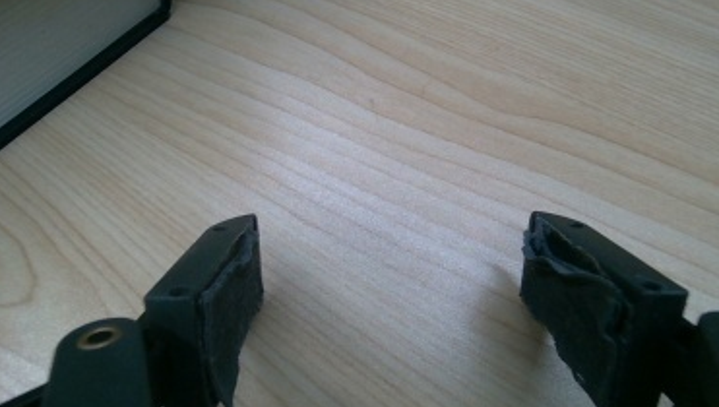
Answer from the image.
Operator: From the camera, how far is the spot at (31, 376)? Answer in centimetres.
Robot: It's about 9.5 cm away.
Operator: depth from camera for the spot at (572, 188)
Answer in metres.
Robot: It's roughly 0.122 m from the lens.
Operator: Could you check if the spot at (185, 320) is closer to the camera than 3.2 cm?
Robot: no
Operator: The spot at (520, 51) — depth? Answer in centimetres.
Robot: Maybe 15.3 cm.
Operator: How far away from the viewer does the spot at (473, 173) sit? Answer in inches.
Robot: I'd say 4.9 in.
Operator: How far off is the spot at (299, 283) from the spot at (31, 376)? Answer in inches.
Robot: 2.5 in
